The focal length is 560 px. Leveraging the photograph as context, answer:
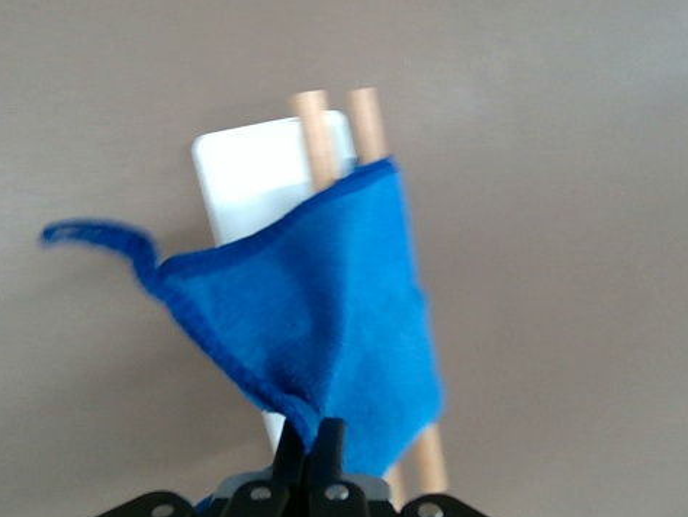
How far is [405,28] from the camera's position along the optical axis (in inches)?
16.55

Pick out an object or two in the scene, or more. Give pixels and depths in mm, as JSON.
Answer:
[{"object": "pinched towel", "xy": [328, 312], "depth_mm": 205}, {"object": "rods", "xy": [314, 124], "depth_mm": 256}]

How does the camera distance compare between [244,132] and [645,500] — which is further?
[645,500]

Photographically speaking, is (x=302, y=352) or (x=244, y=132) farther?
(x=244, y=132)

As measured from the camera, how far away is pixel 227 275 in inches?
7.86

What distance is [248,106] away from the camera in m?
0.379

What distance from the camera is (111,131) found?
1.142 feet

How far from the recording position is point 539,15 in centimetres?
46.6

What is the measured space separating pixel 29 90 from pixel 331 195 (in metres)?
0.212

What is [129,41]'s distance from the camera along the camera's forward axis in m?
0.349

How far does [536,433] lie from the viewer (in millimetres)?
486

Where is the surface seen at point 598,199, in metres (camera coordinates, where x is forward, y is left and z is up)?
(0.500, -0.228, 0.053)

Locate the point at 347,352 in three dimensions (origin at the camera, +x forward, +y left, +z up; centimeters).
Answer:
(23.5, -0.2, -3.9)

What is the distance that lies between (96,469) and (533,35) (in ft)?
1.514

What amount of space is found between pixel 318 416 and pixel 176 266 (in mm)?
75

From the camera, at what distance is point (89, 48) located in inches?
13.44

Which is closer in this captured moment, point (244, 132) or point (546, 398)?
point (244, 132)

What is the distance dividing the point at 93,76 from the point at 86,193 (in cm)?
7.2
